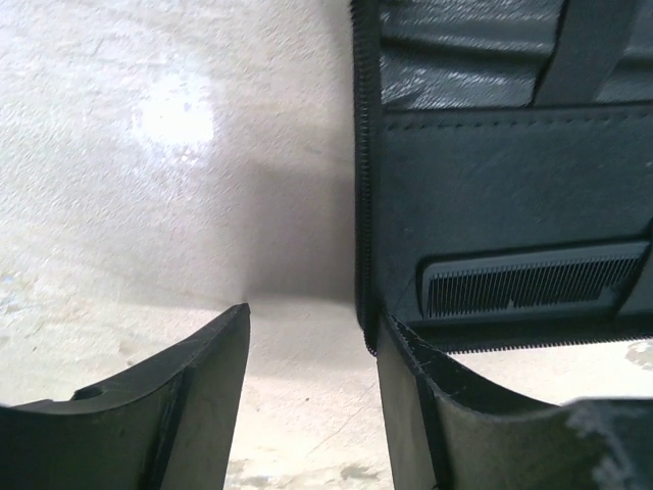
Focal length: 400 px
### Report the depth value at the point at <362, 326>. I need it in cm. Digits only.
15.1

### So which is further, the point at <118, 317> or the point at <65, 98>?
point at <118, 317>

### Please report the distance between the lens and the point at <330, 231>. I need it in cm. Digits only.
13.4

